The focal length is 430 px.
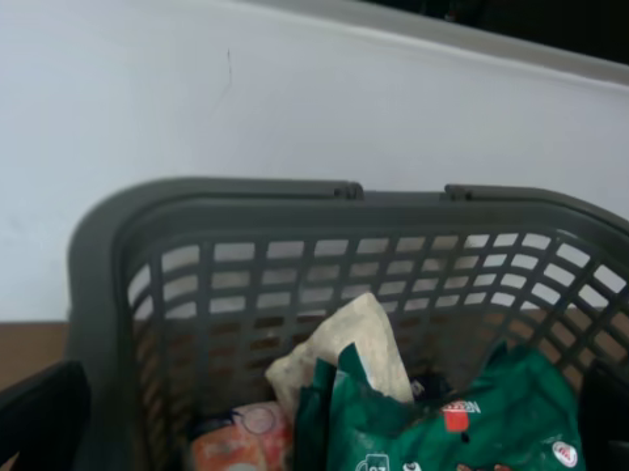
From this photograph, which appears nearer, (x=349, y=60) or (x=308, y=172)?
(x=349, y=60)

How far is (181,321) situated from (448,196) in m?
0.220

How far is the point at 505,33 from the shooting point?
1.530 ft

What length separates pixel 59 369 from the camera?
80mm

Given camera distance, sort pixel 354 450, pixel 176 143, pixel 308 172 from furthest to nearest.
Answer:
pixel 308 172, pixel 176 143, pixel 354 450

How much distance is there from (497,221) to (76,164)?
0.377 metres

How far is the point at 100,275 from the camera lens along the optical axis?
0.167 metres

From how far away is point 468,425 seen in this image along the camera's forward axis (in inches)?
10.79

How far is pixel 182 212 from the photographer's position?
0.235 m

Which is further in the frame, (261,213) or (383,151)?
(383,151)

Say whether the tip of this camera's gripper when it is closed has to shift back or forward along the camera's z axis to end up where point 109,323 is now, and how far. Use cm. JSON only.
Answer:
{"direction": "forward", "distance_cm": 5.4}

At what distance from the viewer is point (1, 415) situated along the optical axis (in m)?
0.064

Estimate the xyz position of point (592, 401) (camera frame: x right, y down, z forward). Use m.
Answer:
(0.046, 0.027, 0.071)

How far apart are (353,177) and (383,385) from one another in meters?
0.240

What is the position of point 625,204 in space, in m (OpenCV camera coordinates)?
(0.464, -0.046, 0.650)

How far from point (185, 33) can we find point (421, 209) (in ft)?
0.789

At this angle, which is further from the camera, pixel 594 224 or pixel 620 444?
pixel 594 224

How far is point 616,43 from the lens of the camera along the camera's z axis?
19.90 inches

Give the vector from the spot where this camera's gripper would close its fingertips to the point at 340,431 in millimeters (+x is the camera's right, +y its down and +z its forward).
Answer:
(19, 77, 145)

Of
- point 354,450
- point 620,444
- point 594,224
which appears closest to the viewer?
point 620,444

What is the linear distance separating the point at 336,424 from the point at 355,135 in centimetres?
29.9

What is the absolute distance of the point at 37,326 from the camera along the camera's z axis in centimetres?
46.4

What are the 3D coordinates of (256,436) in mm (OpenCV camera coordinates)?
(-46, 159, 333)

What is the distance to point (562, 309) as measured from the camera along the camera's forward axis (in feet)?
1.283

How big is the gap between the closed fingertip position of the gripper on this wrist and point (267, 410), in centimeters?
28.5

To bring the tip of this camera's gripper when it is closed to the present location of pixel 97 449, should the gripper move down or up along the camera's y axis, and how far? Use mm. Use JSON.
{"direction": "down", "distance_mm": 25}

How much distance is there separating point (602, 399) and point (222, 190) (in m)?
0.216
